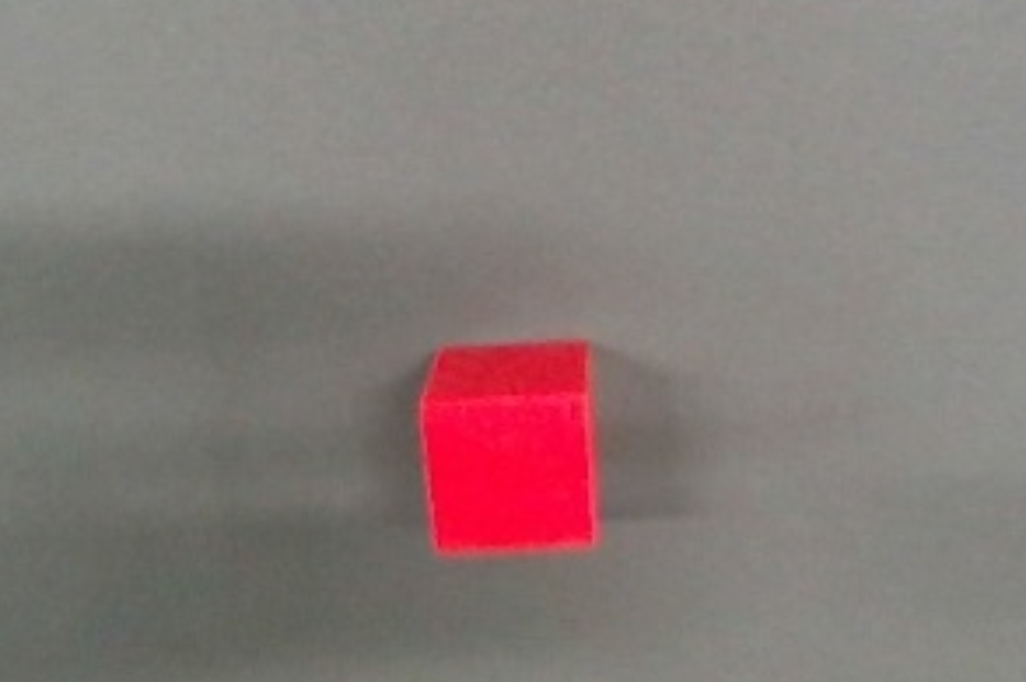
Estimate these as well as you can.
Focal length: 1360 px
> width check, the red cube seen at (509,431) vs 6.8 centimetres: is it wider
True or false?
false
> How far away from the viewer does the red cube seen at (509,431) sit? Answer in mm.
279 millimetres
